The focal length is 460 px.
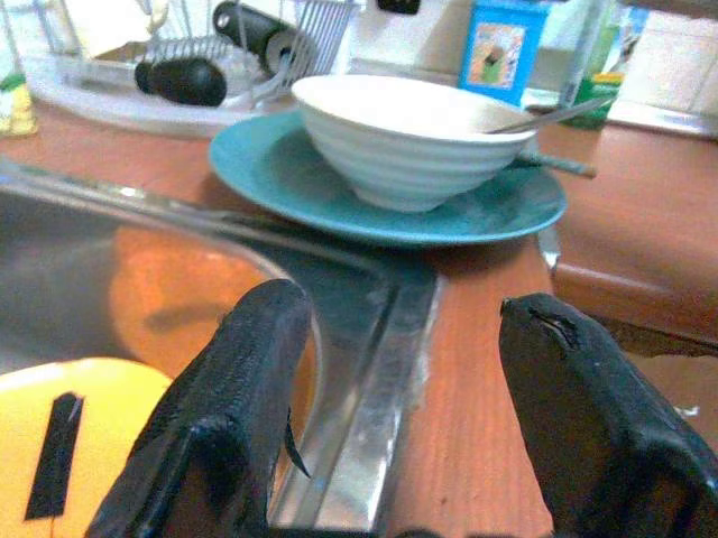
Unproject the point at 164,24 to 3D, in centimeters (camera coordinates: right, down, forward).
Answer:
(-21.0, -26.1, 47.1)

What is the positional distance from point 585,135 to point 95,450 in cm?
60.7

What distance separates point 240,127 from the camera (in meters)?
0.33

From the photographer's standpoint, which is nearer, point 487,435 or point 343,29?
point 487,435

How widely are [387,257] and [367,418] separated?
11.1 centimetres

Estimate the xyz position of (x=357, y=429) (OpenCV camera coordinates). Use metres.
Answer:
(-0.002, 0.056, 0.158)

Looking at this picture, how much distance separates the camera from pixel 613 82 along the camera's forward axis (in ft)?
2.02

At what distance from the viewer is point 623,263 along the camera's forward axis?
0.999 feet

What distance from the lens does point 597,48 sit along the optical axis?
0.61m

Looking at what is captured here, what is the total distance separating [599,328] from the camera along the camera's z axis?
3.12 inches

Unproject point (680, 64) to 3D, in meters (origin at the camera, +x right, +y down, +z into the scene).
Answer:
(0.487, -0.318, 0.685)

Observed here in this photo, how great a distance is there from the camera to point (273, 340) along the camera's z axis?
0.247ft

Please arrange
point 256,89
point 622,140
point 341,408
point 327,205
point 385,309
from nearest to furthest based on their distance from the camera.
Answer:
point 341,408 < point 385,309 < point 327,205 < point 256,89 < point 622,140

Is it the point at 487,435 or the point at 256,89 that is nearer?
the point at 487,435

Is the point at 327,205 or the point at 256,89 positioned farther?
the point at 256,89

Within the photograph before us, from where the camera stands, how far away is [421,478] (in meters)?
0.15

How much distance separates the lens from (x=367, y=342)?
0.647 feet

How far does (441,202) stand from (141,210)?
0.612 ft

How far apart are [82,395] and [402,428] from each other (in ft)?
0.83

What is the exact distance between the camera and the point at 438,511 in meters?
0.14

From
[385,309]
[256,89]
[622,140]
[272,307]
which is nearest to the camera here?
[272,307]

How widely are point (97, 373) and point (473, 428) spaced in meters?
0.28

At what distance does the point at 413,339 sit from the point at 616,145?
1.622 feet
